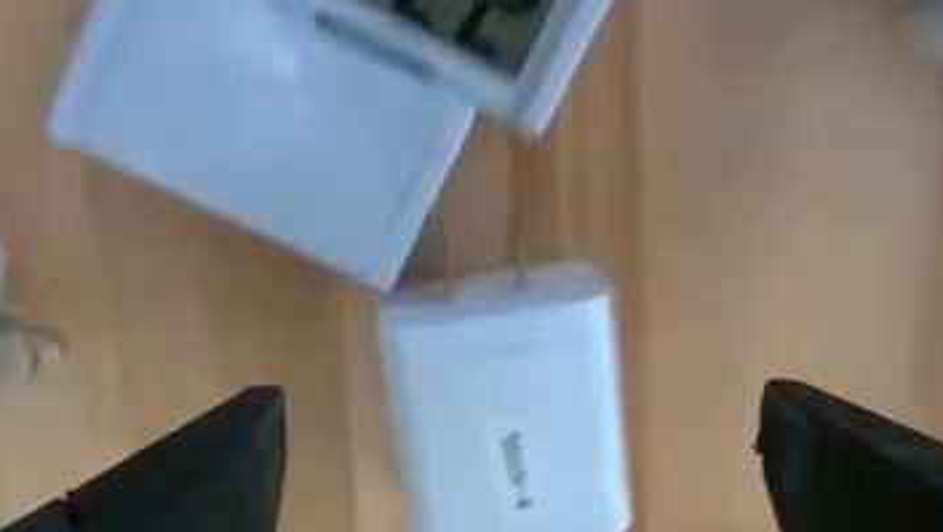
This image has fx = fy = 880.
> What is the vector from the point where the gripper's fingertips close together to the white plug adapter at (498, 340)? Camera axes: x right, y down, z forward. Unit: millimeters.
(-4, -9, 33)
